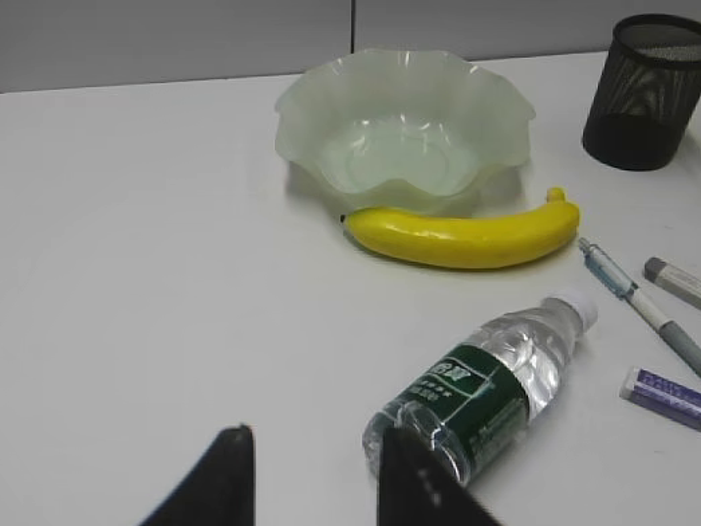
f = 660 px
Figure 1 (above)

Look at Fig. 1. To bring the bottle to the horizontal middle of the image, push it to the left.
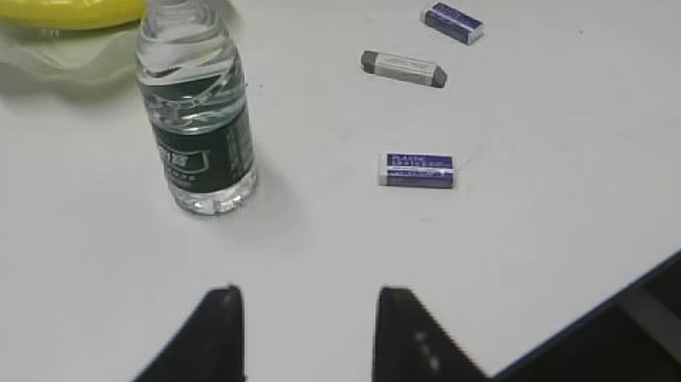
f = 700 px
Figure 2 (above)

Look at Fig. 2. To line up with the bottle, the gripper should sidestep left.
